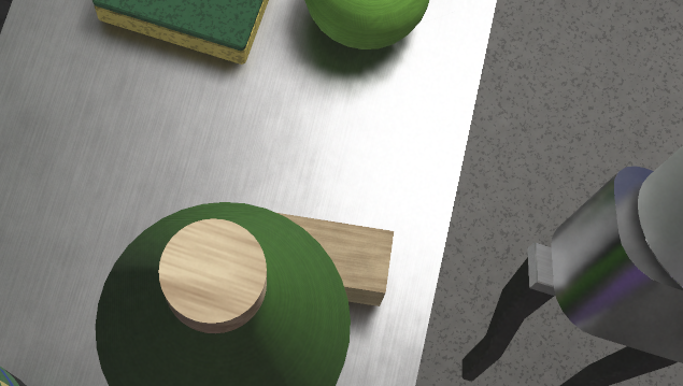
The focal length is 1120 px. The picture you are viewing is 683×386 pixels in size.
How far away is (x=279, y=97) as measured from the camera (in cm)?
66.6

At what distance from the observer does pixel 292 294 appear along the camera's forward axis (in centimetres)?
35.3

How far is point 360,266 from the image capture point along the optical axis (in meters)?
0.602

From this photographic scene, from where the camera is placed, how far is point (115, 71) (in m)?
0.665

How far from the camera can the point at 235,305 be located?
1.023ft

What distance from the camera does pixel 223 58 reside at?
668 millimetres

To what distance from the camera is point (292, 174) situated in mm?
652

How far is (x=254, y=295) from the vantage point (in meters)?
0.313

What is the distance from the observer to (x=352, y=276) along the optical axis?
23.61 inches
